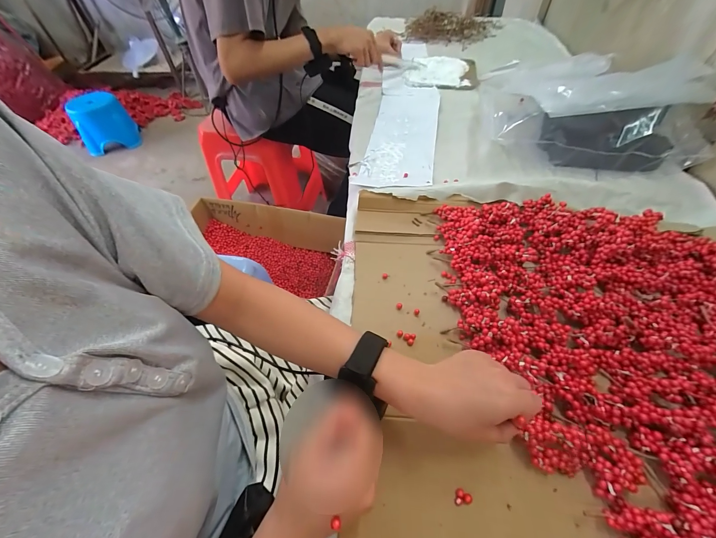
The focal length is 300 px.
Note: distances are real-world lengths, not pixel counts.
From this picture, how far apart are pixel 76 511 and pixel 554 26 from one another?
1.520 metres

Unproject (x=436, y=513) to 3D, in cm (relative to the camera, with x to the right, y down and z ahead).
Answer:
(7.3, 22.9, 28.2)

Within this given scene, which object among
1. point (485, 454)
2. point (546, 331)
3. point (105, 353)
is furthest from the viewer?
point (546, 331)

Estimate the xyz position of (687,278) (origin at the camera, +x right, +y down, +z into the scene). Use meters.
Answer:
(0.434, 0.012, 0.396)

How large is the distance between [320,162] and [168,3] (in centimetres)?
145.3

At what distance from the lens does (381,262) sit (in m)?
0.459

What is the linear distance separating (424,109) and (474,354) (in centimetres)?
63.2

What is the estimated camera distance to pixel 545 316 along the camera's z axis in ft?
1.248

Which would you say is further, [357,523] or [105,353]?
[357,523]

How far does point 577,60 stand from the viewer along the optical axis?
0.566 m

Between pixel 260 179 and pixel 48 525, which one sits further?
pixel 260 179

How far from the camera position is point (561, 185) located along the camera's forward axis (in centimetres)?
49.9

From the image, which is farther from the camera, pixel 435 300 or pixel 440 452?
pixel 435 300

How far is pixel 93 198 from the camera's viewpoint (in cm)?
18.2

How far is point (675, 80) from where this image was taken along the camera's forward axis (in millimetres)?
515

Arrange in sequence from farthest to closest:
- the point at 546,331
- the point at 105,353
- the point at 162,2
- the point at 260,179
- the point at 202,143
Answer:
the point at 162,2
the point at 260,179
the point at 202,143
the point at 546,331
the point at 105,353

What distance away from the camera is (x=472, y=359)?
0.281m

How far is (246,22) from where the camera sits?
662 mm

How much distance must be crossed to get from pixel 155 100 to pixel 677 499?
2936 millimetres

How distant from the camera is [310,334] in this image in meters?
0.280

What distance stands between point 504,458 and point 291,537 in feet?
0.717

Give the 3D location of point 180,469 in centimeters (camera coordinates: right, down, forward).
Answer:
(-11.2, 12.6, 18.9)

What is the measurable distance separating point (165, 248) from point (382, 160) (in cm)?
49.6
